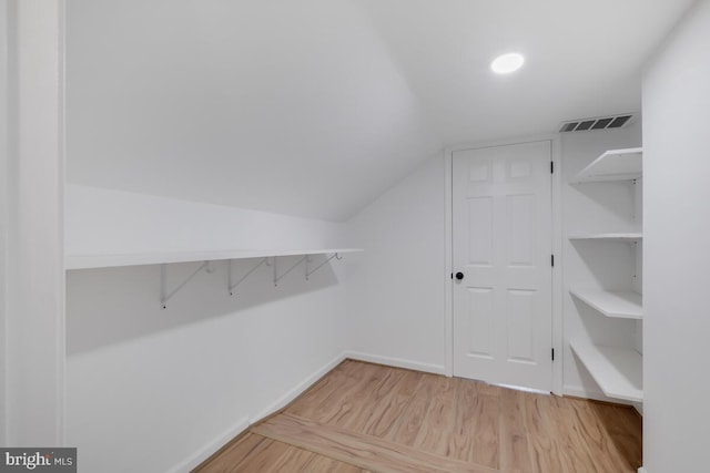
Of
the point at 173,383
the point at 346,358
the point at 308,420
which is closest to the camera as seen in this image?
the point at 173,383

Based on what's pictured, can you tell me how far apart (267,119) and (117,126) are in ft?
1.82

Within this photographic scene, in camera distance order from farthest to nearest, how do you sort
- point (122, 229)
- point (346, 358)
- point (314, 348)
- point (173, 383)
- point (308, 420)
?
1. point (346, 358)
2. point (314, 348)
3. point (308, 420)
4. point (173, 383)
5. point (122, 229)

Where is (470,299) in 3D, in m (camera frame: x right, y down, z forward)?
(1.02, 0.56, 2.70)

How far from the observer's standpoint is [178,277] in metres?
1.49

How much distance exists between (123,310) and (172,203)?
19.9 inches

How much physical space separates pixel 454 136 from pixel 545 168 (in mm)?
763

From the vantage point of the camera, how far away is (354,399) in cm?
235

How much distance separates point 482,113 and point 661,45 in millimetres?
881

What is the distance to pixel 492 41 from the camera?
4.39 ft

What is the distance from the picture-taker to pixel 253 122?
52.7 inches

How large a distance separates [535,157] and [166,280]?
2.70 metres

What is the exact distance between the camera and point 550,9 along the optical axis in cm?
116

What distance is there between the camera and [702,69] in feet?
3.62

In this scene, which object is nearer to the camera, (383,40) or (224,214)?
(383,40)

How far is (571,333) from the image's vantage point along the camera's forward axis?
7.81ft

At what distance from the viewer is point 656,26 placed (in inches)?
49.2

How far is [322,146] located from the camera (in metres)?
1.76

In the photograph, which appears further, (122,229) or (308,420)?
(308,420)

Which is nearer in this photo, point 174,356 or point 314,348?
point 174,356

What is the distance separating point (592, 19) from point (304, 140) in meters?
1.32

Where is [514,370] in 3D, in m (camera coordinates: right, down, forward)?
(1.32, 1.12, 2.55)

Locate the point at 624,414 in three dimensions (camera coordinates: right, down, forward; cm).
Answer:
(186, 124, 212)
